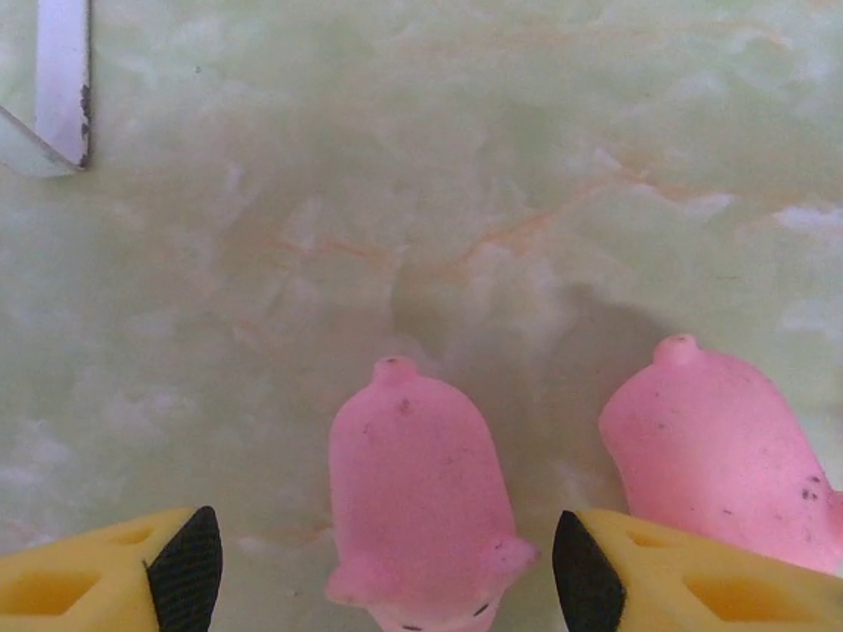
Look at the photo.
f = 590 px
> Determine the physical width of the pink pig seen at (432,551). In centimeters, please.
3.6 cm
